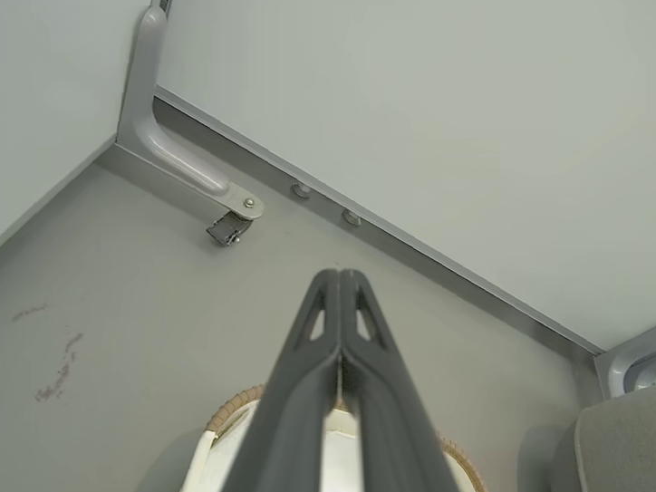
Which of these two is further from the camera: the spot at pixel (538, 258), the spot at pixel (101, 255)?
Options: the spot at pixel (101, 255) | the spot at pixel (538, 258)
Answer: the spot at pixel (538, 258)
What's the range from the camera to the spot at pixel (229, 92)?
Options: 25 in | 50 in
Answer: 25 in
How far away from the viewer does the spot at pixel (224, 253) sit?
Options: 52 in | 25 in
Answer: 25 in
